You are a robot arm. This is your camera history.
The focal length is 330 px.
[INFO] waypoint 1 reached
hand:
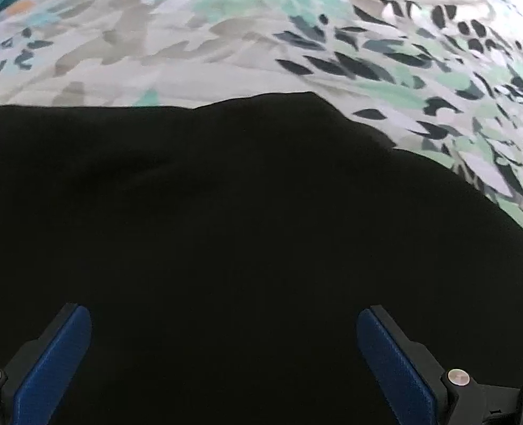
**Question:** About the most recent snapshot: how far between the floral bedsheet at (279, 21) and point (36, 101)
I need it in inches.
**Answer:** 9.1 inches

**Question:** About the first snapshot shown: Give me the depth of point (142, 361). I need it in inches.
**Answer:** 4.7 inches

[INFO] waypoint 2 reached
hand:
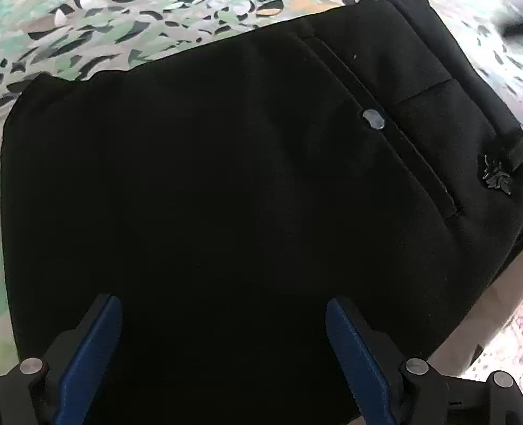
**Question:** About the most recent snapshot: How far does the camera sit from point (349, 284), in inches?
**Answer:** 4.8 inches

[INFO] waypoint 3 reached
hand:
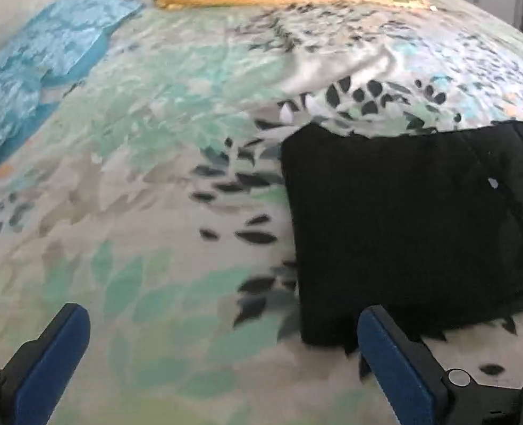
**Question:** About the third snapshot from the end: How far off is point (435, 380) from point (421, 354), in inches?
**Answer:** 0.5 inches

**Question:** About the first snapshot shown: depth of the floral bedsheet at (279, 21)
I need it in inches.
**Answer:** 11.0 inches

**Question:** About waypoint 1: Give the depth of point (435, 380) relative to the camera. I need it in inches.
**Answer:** 2.7 inches

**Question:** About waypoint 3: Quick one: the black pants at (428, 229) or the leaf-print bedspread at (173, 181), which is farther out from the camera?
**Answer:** the leaf-print bedspread

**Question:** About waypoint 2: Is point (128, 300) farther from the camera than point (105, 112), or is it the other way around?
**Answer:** point (105, 112)

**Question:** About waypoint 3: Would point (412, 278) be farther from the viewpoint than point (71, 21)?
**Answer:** no

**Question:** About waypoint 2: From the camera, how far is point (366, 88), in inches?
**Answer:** 6.4 inches

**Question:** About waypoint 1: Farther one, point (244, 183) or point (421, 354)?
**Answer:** point (244, 183)

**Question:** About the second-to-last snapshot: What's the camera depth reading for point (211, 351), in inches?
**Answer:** 4.3 inches

